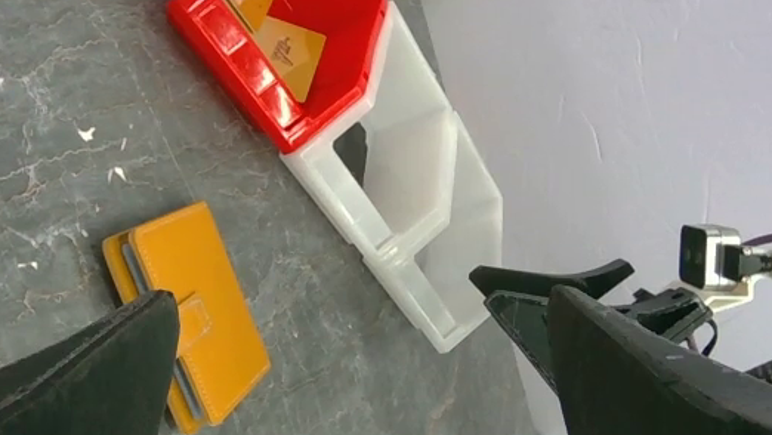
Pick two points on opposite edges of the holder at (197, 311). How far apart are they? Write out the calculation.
True size ≈ 10.4 cm
Edge pixels: (151, 221), (230, 413)
Size in the image = √((230 - 151)² + (413 - 221)²) = 208 px
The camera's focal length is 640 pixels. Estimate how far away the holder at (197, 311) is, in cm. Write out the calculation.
Depth = focal length × true size / size in the image = 640 × 10.4 / 208 = 32.0 cm
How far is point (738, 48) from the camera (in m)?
0.74
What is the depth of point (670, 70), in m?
0.77
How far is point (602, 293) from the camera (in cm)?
48.1
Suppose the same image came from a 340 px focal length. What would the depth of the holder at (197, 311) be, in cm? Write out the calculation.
Depth = focal length × true size / size in the image = 340 × 10.4 / 208 = 17.0 cm
